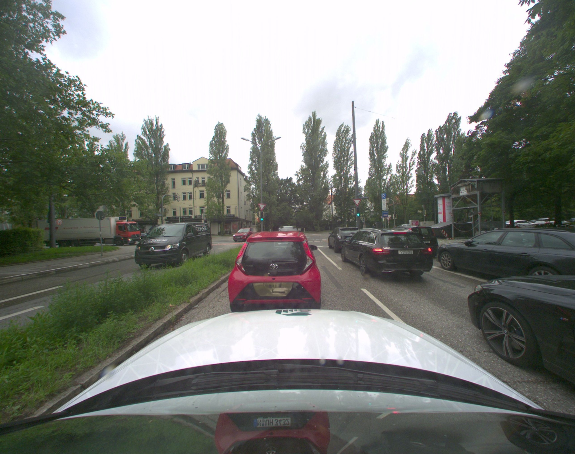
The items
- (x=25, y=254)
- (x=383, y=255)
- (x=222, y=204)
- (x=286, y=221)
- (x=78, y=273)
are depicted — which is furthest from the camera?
(x=286, y=221)

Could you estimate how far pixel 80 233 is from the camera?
27367 millimetres

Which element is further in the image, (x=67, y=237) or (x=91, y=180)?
(x=67, y=237)

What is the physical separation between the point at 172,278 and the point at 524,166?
59.0 ft

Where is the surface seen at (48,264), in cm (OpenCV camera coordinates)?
(-1189, 186, 1099)

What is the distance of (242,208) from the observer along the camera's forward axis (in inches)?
2544

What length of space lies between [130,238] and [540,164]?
3829cm

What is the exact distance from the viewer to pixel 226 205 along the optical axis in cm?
6011

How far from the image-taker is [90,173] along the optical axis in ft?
44.6

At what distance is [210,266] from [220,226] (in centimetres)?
6250

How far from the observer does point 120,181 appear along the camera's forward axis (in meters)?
14.0

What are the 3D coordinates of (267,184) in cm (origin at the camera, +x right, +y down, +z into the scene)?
(-463, -991, 5141)

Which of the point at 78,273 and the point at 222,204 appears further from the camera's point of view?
the point at 222,204

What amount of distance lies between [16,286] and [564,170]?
23.5m

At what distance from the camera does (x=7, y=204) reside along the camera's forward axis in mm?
15632

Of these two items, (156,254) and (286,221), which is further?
(286,221)

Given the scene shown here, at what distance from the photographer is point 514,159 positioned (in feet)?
42.4

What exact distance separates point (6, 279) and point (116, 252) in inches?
356

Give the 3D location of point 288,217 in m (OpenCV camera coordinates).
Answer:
(0.37, -2.48, 59.39)

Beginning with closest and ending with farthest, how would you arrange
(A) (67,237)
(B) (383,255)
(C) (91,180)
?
(B) (383,255) → (C) (91,180) → (A) (67,237)

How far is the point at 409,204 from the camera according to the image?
6500 cm

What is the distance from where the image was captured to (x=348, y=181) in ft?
198

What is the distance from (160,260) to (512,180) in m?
24.7
